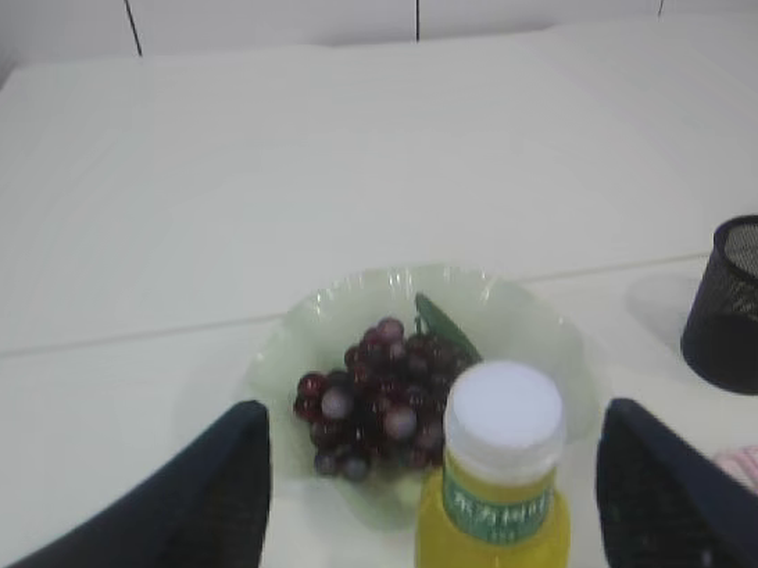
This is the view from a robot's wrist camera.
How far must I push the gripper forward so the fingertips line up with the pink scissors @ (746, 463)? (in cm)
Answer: 26.6
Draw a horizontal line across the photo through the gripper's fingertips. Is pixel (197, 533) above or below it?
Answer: below
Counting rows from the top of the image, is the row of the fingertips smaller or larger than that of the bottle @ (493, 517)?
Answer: smaller
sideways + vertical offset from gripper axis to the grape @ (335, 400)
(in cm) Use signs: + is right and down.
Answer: (-5.2, 13.5)
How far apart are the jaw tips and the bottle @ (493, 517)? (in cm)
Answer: 12.0
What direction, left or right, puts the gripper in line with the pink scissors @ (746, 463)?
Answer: right
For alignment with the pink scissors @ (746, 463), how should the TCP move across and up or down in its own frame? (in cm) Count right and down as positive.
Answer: (20.4, 20.3)
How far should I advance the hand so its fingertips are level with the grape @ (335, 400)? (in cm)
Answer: 22.9
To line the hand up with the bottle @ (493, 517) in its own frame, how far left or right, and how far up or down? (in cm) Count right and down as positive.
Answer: (2.1, 8.6)
